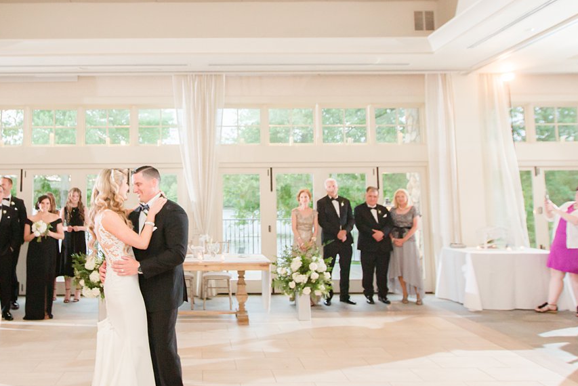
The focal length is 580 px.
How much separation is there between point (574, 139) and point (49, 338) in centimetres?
869

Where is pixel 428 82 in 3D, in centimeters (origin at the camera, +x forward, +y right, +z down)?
(928, 214, -174)

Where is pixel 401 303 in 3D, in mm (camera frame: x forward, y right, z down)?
(8498, 1501, 1486)

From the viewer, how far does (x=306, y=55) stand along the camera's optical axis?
8.01m

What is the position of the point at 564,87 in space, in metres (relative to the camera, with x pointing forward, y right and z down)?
(10.14, 4.45, -1.78)

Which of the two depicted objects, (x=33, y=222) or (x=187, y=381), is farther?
(x=33, y=222)

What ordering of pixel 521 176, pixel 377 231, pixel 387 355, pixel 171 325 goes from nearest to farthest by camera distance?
pixel 171 325, pixel 387 355, pixel 377 231, pixel 521 176

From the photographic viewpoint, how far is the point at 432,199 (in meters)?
9.38

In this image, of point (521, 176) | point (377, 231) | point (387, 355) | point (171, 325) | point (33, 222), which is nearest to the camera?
point (171, 325)

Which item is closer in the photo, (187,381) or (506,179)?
(187,381)

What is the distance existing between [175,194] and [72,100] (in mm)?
2215

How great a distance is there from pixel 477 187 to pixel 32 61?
6858 mm

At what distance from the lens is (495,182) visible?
30.7 feet

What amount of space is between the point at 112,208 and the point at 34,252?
3928 mm

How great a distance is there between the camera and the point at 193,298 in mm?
7574

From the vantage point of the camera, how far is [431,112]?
9338mm

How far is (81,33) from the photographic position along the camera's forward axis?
7.68 m

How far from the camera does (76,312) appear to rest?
24.3 ft

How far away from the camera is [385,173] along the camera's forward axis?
377 inches

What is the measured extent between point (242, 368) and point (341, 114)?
5.31m

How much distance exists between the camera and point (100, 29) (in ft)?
25.3

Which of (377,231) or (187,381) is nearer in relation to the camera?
(187,381)

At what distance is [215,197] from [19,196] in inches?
123
